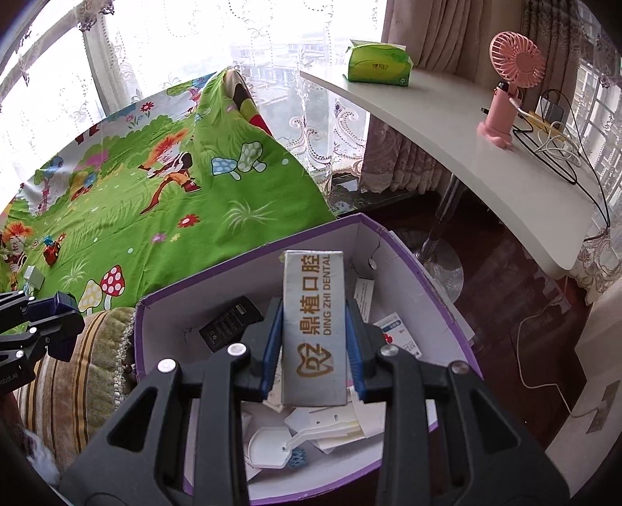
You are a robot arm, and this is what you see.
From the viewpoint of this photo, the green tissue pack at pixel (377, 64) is 36.3 centimeters away.
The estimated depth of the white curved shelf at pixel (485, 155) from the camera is 23.0 centimeters.
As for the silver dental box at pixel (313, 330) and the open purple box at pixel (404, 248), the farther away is the open purple box.
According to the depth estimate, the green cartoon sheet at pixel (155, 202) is 33.3 centimeters from the camera.
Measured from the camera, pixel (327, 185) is 95.3 centimeters away.
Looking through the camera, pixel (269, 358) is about 7.8 centimeters away.
